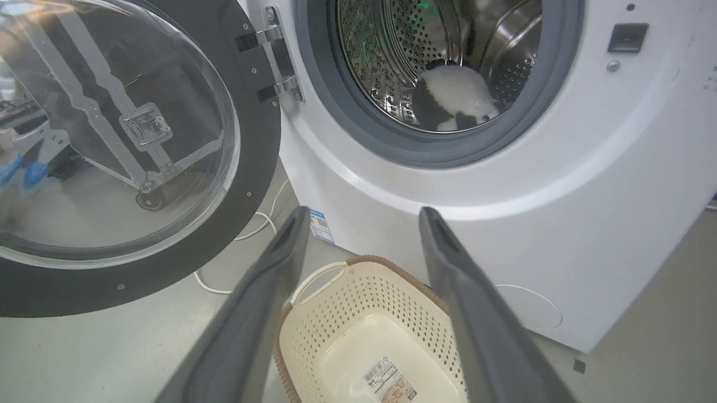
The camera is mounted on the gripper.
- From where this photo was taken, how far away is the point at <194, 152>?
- 37.8 cm.
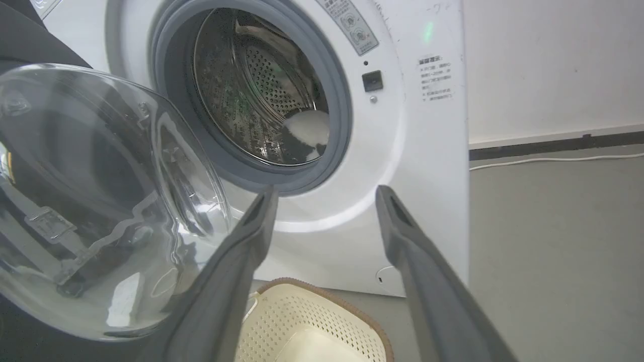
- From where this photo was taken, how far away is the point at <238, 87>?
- 72.9 cm.
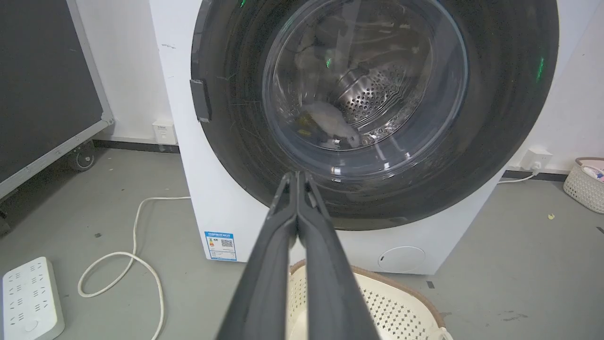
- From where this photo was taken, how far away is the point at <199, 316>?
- 51.9 cm.
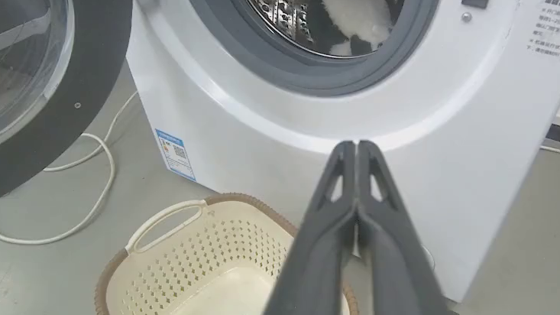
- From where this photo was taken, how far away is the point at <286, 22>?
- 62.5 cm.
